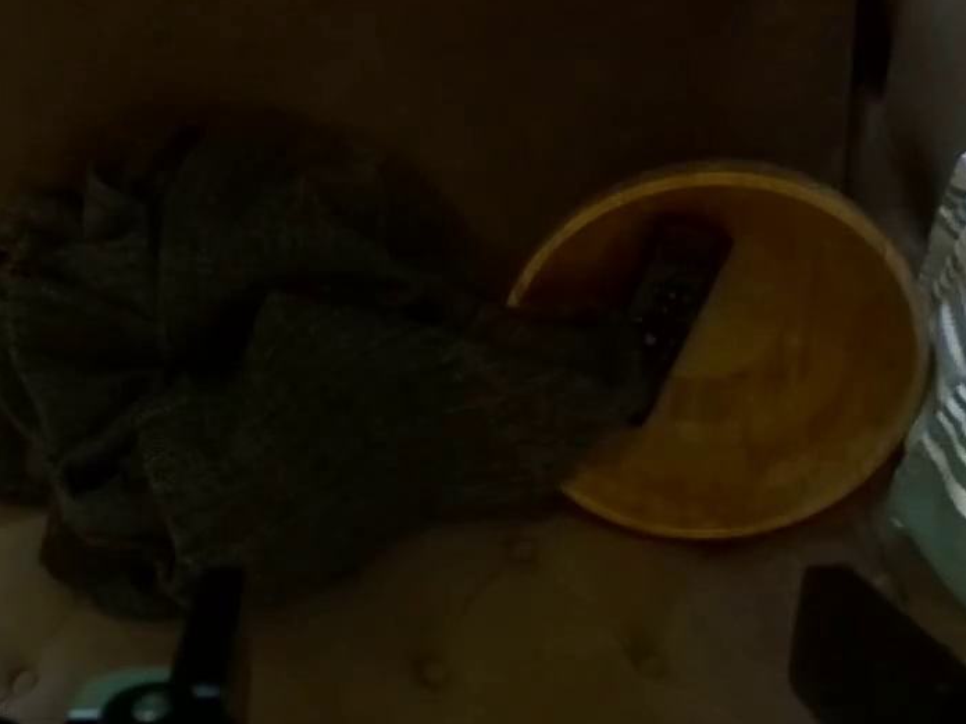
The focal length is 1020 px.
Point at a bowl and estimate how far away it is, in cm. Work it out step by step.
Position in the image: (795, 374)
Edges: (678, 166), (776, 528)
Apparent size = √((776 − 678)² + (528 − 166)²) = 375 px
Actual size ≈ 26.2 cm
Distance from the camera = focal length × actual size ÷ apparent size = 1020 × 26.2 ÷ 375 = 71.3 cm
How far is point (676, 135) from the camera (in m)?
0.744
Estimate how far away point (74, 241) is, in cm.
67.6
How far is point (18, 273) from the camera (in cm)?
69.4
